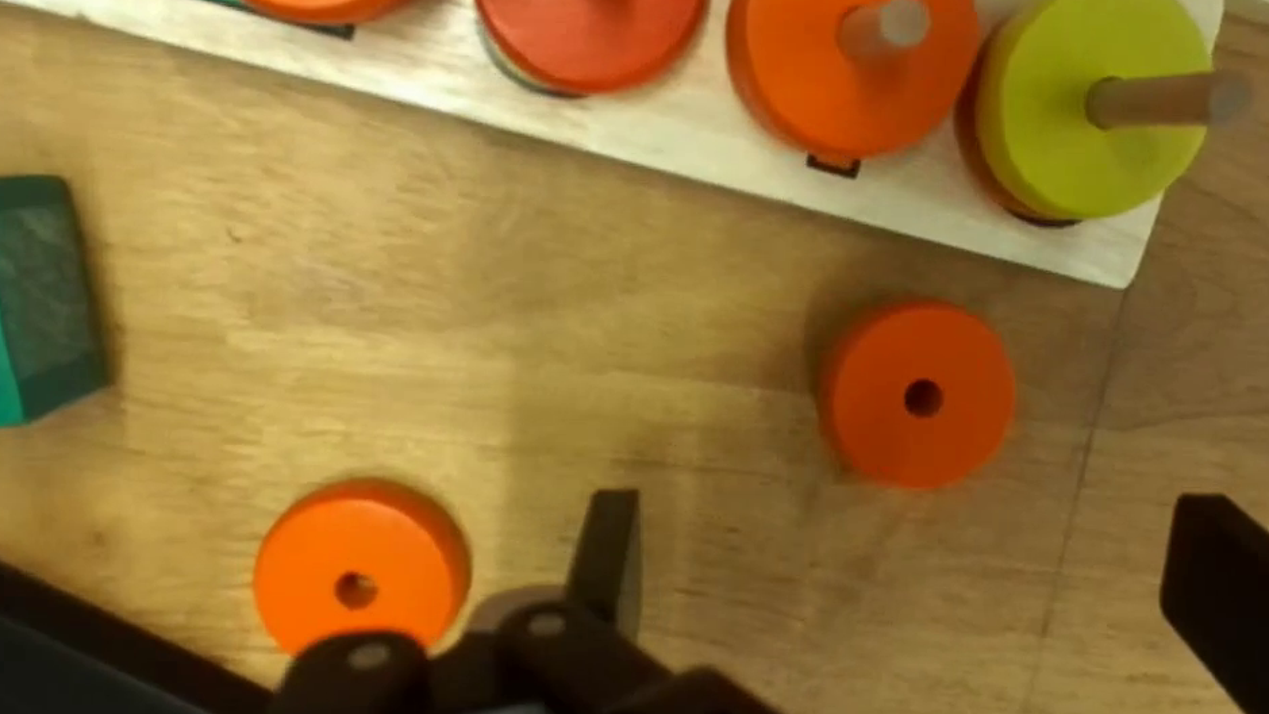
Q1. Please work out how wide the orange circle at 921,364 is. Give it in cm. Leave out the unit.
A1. 3.8

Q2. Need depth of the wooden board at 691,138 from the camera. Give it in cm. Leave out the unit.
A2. 16.8

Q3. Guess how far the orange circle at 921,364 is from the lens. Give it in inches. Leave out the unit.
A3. 7.3

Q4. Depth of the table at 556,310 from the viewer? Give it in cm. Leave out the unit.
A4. 18.5

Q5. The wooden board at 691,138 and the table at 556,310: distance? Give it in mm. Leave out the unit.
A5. 42

